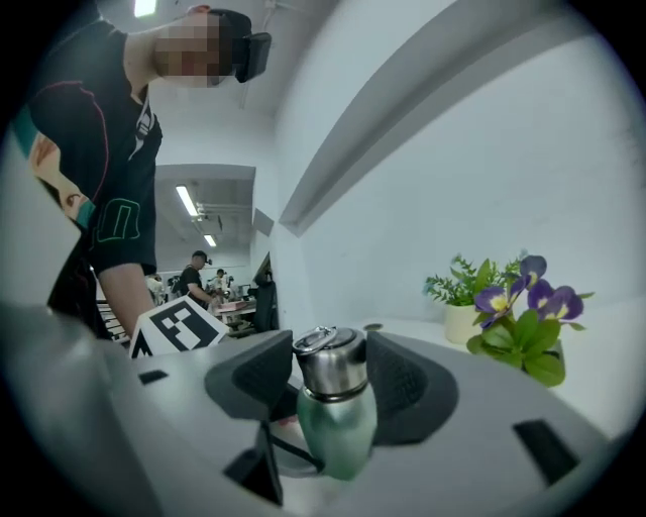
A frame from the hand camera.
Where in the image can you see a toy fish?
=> There isn't a toy fish in this view.
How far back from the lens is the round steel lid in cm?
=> 8.9cm
